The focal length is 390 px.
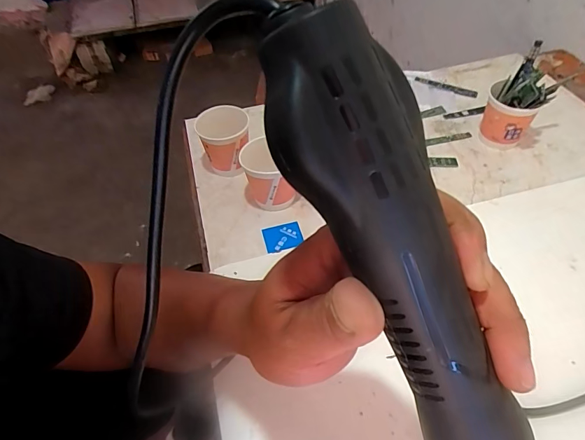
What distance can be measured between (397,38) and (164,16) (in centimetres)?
97.0

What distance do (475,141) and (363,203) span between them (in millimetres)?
513

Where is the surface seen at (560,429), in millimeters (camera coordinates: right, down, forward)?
(217, 169, 314)

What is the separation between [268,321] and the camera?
0.575 ft

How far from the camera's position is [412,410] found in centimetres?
32.9

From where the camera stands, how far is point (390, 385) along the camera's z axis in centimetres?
34.3

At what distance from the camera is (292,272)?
171 mm

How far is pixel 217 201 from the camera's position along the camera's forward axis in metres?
0.505

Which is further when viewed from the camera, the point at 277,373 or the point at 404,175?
the point at 277,373

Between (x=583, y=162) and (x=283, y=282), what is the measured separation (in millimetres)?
527

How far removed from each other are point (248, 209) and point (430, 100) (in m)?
0.345

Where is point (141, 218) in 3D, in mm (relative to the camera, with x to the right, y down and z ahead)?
(-544, -6, 1399)

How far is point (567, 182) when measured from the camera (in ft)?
1.595

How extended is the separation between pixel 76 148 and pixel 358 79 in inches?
65.22

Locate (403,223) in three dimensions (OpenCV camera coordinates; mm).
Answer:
(33, 1, 116)

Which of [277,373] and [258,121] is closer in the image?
[277,373]

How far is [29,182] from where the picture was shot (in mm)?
1496

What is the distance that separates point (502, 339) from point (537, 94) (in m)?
0.430

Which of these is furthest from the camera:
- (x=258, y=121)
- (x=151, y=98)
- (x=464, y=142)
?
(x=151, y=98)

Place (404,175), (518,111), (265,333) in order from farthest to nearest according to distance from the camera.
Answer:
(518,111)
(265,333)
(404,175)

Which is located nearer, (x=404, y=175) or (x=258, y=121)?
(x=404, y=175)

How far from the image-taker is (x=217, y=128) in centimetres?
47.8

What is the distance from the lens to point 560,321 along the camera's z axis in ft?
1.226
